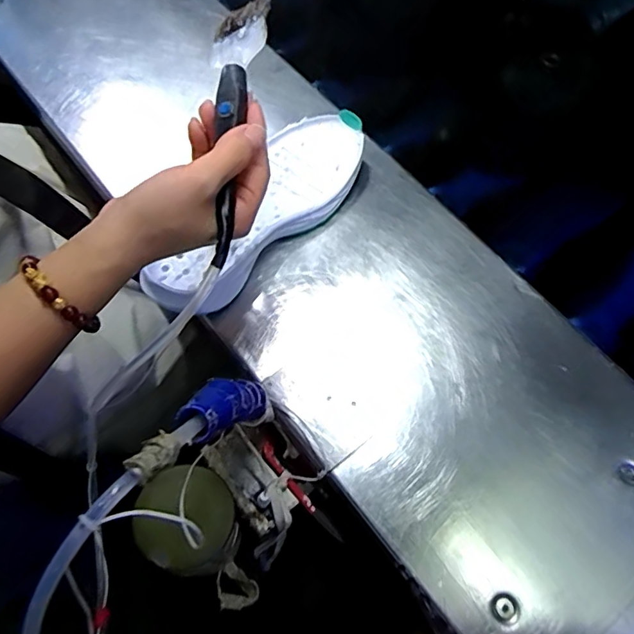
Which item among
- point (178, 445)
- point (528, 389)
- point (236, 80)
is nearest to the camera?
point (178, 445)

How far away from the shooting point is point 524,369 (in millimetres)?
411

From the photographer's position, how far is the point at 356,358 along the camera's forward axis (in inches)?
16.24

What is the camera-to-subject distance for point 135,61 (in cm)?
55.7

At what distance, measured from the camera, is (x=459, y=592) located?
13.17 inches

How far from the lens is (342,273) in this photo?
0.445 meters

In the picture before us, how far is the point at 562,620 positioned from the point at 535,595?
0.022 metres

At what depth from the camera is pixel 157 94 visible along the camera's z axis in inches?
21.06

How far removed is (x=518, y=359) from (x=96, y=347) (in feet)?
1.144

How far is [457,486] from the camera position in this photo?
0.369 m

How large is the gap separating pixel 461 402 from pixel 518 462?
0.059 m

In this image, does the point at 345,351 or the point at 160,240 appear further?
the point at 345,351

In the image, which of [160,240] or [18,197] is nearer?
[160,240]

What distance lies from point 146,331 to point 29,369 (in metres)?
0.144

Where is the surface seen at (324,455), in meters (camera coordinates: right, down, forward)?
(0.005, 0.102, 0.373)

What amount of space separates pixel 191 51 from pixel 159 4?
0.283ft

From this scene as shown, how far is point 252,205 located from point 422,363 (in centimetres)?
18.9

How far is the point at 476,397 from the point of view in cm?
39.9

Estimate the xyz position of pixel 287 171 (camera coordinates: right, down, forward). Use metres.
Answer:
(-0.027, -0.132, 0.477)

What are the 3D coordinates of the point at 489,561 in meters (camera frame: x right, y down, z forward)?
(0.119, 0.168, 0.346)

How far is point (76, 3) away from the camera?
600mm

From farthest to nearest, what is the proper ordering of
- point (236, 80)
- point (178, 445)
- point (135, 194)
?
point (236, 80) > point (135, 194) > point (178, 445)

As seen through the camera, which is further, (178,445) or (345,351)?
(345,351)
